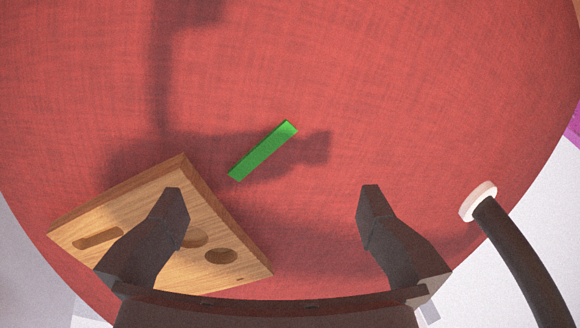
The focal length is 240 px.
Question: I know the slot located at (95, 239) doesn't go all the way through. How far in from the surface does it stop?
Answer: 0.017 meters

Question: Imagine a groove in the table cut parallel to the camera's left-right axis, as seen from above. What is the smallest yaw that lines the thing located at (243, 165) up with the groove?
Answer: 40 deg

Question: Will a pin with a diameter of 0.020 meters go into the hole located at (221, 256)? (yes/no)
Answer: yes

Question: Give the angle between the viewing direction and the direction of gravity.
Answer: 40 deg

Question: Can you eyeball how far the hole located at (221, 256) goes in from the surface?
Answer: 0.017 meters

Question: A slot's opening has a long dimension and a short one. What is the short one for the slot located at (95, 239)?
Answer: 0.017 meters

